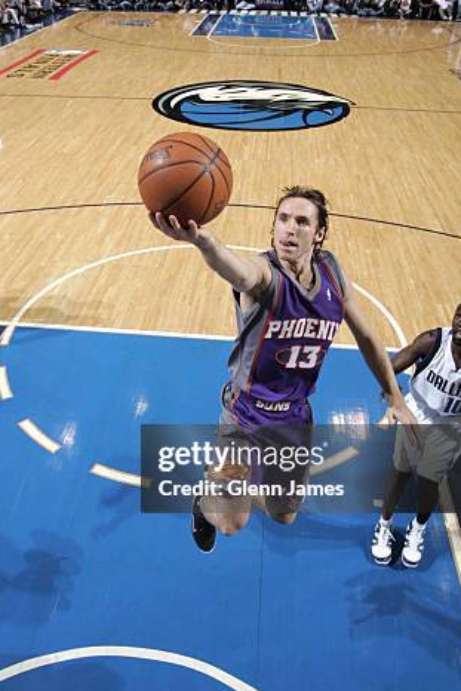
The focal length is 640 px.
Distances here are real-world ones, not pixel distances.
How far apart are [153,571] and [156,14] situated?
22336 millimetres

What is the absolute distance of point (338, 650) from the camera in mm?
3109

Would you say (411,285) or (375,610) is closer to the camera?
(375,610)

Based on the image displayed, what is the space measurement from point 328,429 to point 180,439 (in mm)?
1019

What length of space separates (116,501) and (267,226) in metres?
4.24

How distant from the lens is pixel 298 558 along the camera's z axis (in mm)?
3538

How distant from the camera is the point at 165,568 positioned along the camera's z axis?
3.43 metres

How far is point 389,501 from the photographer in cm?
347

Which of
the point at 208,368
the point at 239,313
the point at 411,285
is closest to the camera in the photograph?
the point at 239,313

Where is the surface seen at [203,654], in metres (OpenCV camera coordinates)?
(-0.13, 1.44, 3.04)

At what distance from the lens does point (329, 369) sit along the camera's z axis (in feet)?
16.3

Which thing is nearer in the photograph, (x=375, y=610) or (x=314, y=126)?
(x=375, y=610)

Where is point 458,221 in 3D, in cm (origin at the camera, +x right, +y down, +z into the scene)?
(266, -145, 745)

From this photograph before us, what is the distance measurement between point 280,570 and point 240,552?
0.24 meters

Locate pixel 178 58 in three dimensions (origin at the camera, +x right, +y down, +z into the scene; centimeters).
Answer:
(-123, -681, 1478)

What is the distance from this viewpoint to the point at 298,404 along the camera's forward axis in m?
2.94

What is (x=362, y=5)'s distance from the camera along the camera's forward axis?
2191 centimetres

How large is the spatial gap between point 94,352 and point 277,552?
2.28m

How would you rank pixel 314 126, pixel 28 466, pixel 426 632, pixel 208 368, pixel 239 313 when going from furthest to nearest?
pixel 314 126 → pixel 208 368 → pixel 28 466 → pixel 426 632 → pixel 239 313

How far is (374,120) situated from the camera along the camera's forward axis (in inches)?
432

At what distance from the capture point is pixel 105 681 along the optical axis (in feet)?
9.60

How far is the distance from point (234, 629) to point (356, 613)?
0.62m

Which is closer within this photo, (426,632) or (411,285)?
(426,632)
